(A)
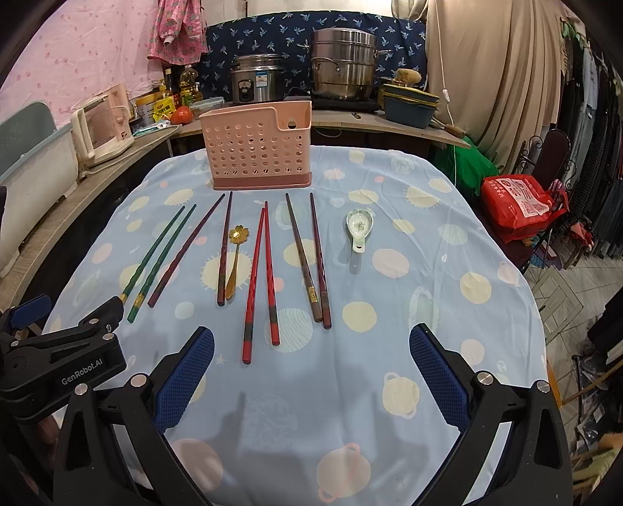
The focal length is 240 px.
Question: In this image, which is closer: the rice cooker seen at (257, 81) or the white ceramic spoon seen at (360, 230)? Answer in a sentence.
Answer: The white ceramic spoon sits closer.

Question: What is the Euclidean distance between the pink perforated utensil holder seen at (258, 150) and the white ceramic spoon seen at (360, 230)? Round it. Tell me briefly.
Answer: Roughly 21 cm.

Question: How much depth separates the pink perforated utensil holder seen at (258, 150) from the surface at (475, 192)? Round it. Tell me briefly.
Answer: Something like 49 cm.

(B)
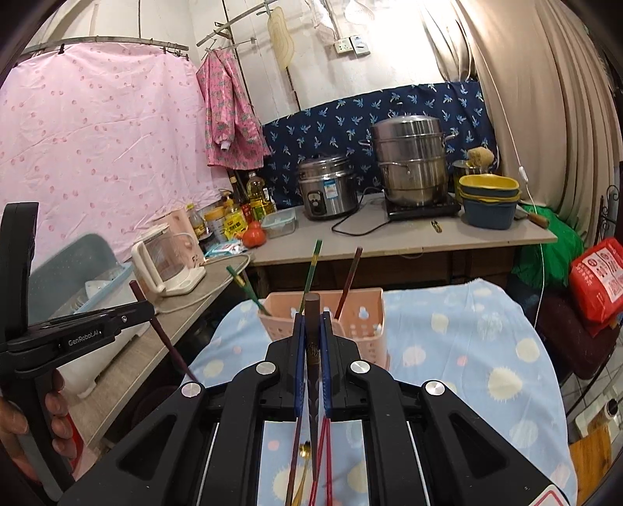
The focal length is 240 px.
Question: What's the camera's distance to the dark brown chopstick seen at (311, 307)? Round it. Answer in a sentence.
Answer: Its depth is about 10 cm.

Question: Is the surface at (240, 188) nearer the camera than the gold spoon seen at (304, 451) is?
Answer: no

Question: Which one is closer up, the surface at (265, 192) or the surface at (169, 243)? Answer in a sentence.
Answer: The surface at (169, 243) sits closer.

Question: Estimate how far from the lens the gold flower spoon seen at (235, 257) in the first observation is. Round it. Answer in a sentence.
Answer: The depth is 29 cm.

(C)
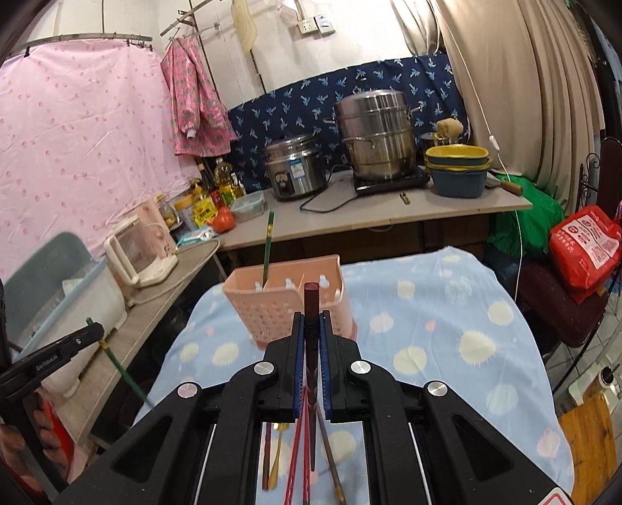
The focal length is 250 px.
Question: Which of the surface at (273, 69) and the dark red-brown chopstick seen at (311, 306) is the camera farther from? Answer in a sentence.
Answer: The surface at (273, 69) is deeper.

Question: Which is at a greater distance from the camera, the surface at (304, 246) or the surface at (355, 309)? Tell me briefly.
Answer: the surface at (304, 246)

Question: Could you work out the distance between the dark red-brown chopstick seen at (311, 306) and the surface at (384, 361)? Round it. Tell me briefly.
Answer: ~29 cm

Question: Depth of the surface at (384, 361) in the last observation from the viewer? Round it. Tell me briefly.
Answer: 34 cm from the camera.

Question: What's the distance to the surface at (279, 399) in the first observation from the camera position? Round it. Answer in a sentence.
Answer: It's 17 cm away.

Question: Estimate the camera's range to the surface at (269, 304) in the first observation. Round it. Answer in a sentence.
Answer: It's about 24 cm away.

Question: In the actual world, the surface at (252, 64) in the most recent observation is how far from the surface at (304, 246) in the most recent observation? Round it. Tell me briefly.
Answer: 108 cm

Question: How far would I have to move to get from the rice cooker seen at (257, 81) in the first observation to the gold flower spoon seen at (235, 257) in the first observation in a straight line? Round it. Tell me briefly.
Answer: ~93 cm

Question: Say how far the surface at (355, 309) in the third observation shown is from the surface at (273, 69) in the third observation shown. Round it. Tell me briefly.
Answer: About 130 cm.

